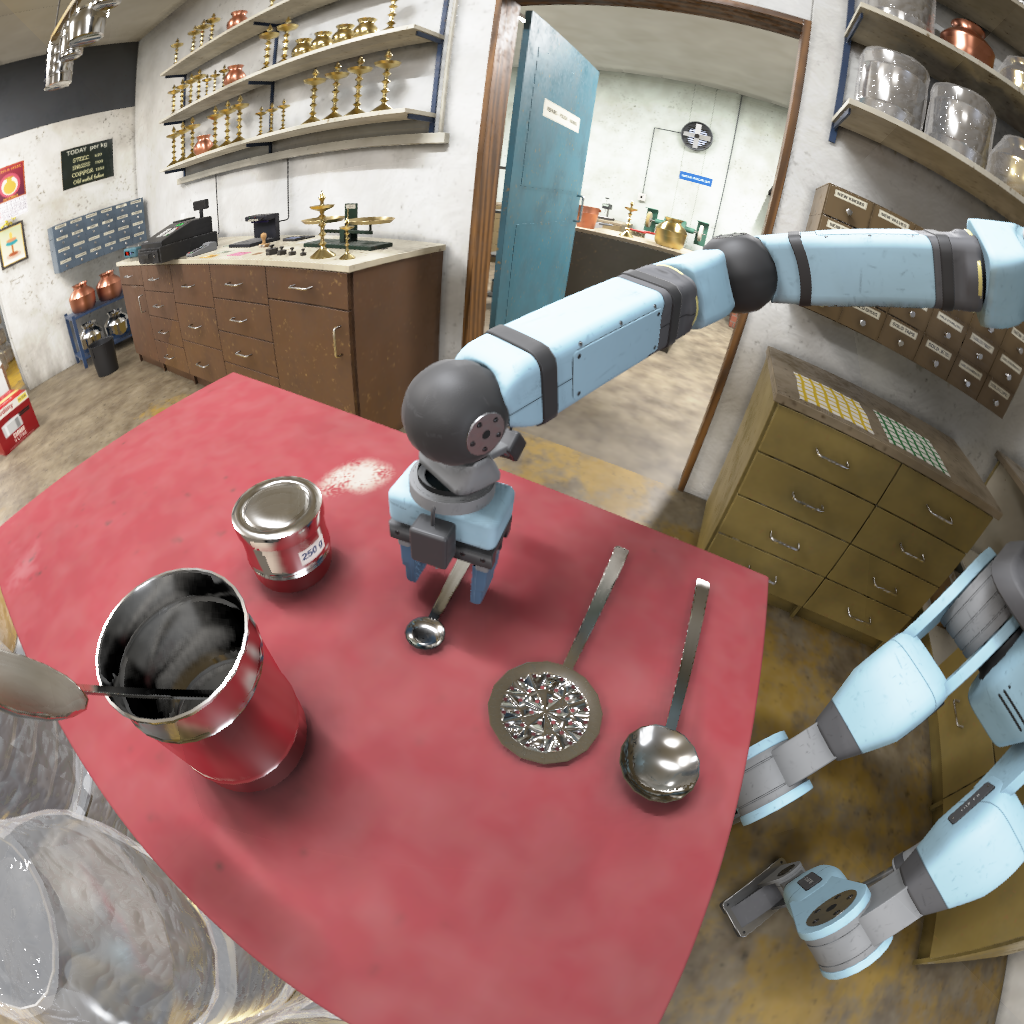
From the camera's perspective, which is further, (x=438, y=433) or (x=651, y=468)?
(x=651, y=468)

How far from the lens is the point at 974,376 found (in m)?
0.892

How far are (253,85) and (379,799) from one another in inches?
127.12

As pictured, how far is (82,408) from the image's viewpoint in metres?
2.102

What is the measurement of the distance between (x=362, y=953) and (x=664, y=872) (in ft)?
0.758

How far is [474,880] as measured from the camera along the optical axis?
0.252 m

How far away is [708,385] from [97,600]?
11.399ft

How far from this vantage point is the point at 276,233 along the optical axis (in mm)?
1909

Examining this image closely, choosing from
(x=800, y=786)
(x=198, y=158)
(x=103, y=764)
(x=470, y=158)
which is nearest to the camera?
(x=103, y=764)

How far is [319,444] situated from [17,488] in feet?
8.669

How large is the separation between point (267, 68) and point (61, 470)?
2.396 meters

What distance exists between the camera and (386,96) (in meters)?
1.325

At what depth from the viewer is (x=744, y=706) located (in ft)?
1.240

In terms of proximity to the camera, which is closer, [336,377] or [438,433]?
[438,433]

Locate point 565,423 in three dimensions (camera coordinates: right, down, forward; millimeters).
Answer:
(279, -462, 2341)

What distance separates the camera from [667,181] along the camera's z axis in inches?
175.46

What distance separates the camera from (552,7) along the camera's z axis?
2.146 m

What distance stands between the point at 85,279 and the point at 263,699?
15.689 feet

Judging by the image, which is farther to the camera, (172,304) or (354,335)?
(172,304)

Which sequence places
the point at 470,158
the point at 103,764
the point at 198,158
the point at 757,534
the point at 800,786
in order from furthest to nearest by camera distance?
the point at 198,158 → the point at 470,158 → the point at 757,534 → the point at 800,786 → the point at 103,764

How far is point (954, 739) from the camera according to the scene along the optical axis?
0.890 meters

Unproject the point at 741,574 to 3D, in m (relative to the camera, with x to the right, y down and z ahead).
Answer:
(0.285, 0.078, 0.515)

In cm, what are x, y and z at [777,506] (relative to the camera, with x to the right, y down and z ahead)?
(83.7, -1.7, 127.1)
